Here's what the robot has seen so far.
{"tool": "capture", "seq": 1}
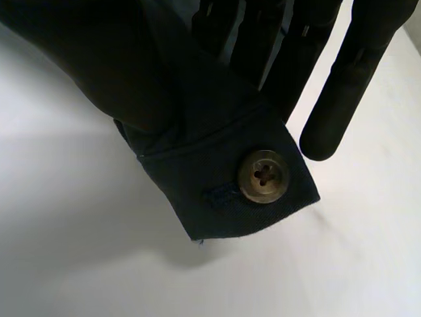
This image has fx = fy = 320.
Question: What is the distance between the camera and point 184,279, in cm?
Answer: 16.7 cm

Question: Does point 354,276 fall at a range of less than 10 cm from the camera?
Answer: No

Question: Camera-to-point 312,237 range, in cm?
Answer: 22.8 cm

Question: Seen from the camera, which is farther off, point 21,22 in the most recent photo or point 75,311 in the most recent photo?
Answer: Point 75,311 in the most recent photo

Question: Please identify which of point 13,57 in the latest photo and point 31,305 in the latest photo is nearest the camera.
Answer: Point 31,305 in the latest photo

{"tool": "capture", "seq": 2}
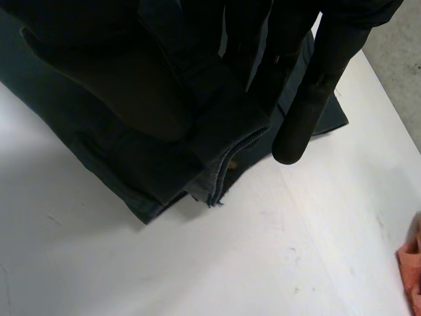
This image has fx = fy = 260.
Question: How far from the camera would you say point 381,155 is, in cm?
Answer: 44.9 cm

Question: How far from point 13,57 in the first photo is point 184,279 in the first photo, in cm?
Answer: 14.8 cm

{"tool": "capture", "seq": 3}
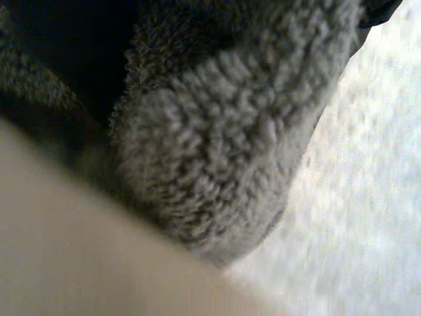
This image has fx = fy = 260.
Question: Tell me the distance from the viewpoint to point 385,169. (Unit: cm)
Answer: 49.2 cm

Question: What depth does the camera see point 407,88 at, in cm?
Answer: 53.6 cm

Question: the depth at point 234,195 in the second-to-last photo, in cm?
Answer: 22.0 cm

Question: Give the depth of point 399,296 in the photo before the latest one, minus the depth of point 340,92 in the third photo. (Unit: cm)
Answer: -22.3 cm

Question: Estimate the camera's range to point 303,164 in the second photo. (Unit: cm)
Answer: 29.7 cm

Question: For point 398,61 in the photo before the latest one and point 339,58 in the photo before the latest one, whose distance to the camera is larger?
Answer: Point 398,61 in the photo before the latest one

